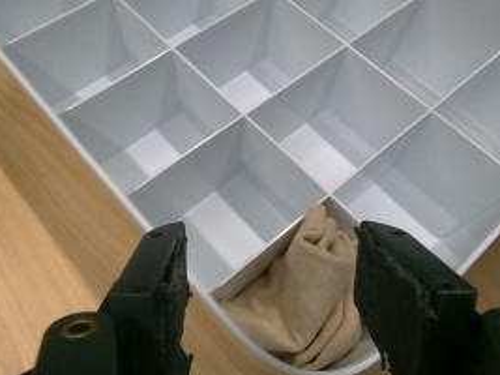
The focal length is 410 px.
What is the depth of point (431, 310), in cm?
6.8
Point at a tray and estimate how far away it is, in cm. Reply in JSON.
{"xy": [405, 111], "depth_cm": 23.0}
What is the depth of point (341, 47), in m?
0.233
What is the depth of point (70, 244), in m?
0.242
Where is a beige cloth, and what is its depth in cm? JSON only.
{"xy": [294, 310], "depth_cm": 18.6}
